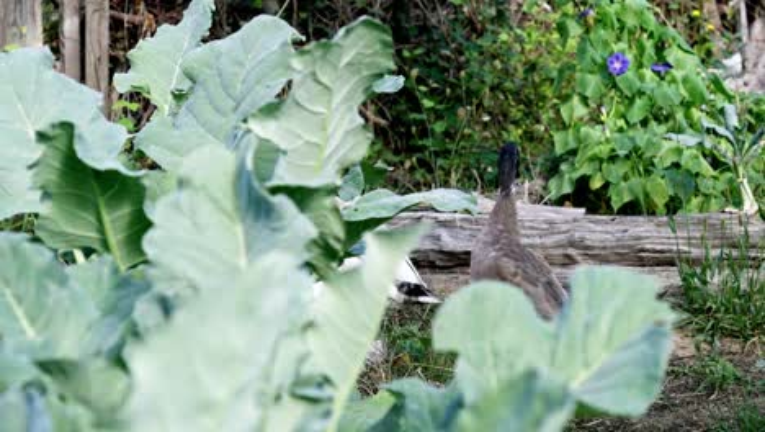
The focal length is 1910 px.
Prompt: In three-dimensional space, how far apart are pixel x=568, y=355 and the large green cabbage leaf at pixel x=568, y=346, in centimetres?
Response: About 1.3 centimetres.

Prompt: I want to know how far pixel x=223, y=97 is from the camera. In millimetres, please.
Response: About 2852 millimetres.

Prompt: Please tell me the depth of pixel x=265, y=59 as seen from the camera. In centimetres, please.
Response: About 283.5 centimetres.

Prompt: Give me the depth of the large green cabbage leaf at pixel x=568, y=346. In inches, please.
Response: About 99.1 inches.

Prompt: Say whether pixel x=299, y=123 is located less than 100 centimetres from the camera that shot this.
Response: No.

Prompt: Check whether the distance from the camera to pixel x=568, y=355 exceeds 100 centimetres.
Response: Yes.

